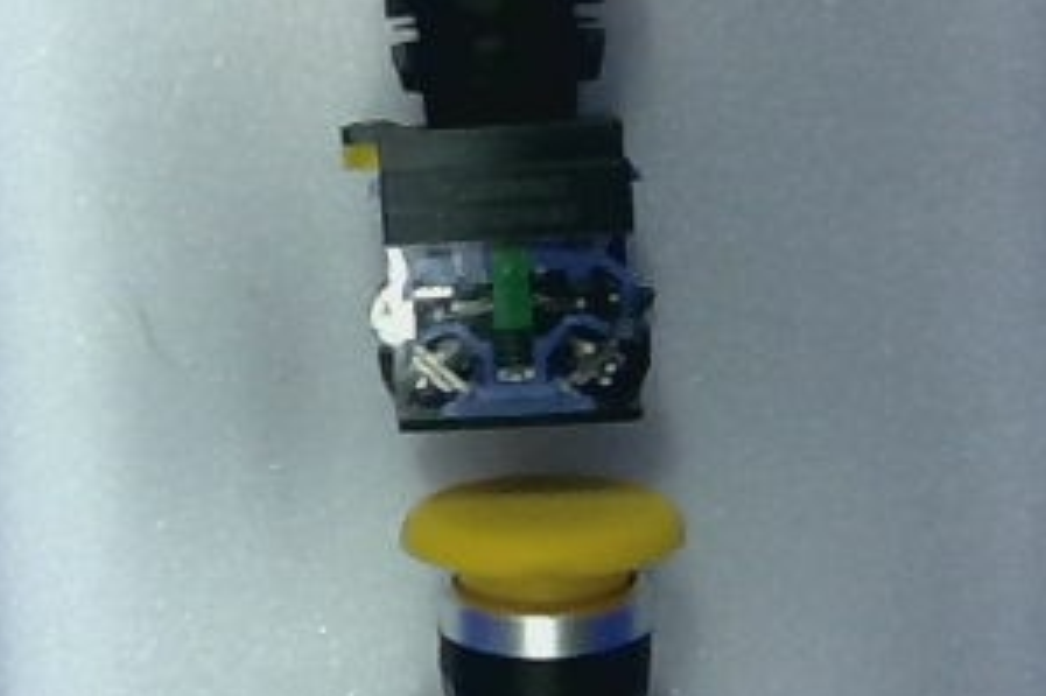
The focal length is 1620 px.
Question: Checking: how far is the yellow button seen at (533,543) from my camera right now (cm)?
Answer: 21.6

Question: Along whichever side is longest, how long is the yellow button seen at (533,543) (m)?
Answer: 0.038

